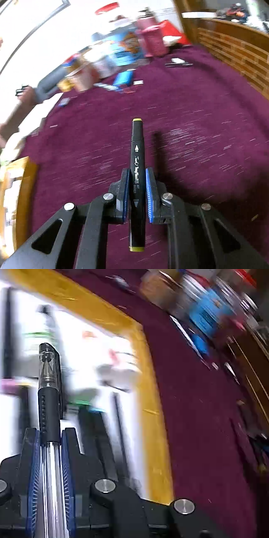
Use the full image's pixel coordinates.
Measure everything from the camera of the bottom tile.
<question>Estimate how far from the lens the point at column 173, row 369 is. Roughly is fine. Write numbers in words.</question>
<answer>Forty-five centimetres.</answer>
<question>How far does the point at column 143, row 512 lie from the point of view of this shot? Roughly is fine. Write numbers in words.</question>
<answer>Seven centimetres.</answer>
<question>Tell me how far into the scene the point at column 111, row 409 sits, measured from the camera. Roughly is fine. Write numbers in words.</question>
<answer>Twenty-six centimetres.</answer>
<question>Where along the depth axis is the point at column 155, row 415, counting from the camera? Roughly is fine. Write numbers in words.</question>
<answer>Twenty-five centimetres.</answer>
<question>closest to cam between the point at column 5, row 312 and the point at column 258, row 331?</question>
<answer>The point at column 5, row 312.</answer>
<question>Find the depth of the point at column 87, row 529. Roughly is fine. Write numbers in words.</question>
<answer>Seven centimetres.</answer>
